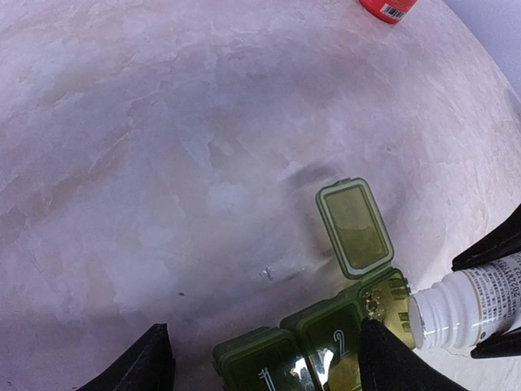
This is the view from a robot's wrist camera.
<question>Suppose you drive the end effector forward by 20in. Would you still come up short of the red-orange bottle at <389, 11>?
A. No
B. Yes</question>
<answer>A</answer>
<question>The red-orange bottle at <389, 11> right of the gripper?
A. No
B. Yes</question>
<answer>B</answer>
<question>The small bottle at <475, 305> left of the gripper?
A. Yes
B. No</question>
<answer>B</answer>
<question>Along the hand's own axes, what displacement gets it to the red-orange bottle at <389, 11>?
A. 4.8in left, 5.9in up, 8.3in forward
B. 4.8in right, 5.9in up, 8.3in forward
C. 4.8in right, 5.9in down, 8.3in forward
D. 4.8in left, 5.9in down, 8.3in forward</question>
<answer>B</answer>
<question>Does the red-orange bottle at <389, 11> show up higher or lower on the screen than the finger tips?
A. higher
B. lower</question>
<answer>A</answer>
